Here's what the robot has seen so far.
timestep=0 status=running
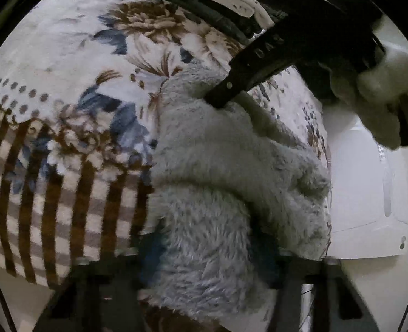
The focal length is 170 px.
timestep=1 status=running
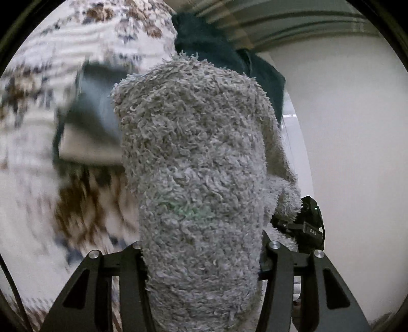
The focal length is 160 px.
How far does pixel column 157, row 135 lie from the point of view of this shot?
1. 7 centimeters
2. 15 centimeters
1

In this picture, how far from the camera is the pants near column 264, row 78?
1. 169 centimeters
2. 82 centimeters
2

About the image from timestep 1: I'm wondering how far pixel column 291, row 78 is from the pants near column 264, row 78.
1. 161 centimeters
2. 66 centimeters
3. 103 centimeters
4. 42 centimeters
4

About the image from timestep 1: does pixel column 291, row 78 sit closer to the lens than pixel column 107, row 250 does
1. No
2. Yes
1

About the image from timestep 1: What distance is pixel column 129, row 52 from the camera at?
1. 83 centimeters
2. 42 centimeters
2

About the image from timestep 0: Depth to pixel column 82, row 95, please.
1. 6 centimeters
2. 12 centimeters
2

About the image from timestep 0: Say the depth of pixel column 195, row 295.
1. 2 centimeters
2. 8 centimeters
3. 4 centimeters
2

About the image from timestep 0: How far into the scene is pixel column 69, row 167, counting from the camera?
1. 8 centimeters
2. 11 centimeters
2

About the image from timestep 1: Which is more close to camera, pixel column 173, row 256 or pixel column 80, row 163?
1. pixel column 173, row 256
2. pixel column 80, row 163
1

